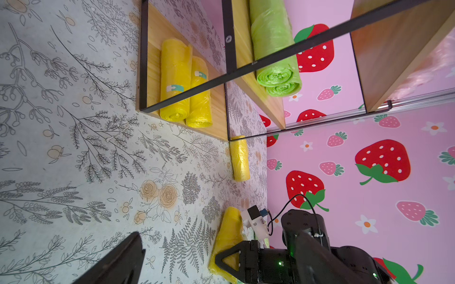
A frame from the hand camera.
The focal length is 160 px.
Operator: tcp to the yellow roll at [227, 236] along the approach axis, how far
Robot: 18 cm
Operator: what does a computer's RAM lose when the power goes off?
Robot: The data stored in it
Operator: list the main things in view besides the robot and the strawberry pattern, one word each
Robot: rolls, shelf, leaves, flowers
Operator: right shift needed to reach the yellow roll at [227, 236]? Answer yes or no.
Robot: yes
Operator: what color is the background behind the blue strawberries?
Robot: Pink, but the strawberries are red
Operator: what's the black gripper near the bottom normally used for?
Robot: It's used to grasp and move objects.
